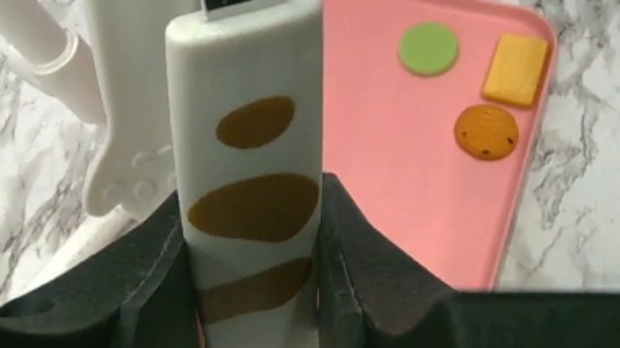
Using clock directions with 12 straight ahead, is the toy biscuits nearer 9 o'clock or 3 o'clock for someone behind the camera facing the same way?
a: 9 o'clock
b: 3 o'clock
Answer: b
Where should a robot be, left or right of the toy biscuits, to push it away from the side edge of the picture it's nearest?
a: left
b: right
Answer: b
